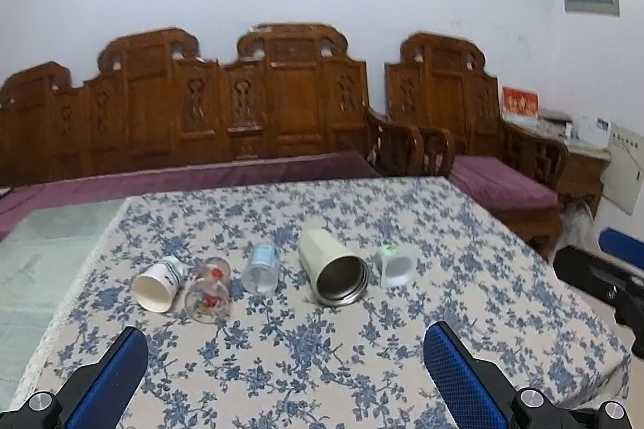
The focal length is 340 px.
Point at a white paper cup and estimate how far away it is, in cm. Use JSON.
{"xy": [159, 285], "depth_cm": 50.5}
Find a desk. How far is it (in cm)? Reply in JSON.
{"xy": [299, 410], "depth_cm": 37.1}
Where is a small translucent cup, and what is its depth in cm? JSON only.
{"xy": [394, 266], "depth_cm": 56.0}
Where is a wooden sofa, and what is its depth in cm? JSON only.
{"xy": [232, 114], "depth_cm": 154.2}
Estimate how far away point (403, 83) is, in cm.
155.8
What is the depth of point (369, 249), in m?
0.682
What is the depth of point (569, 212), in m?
1.374
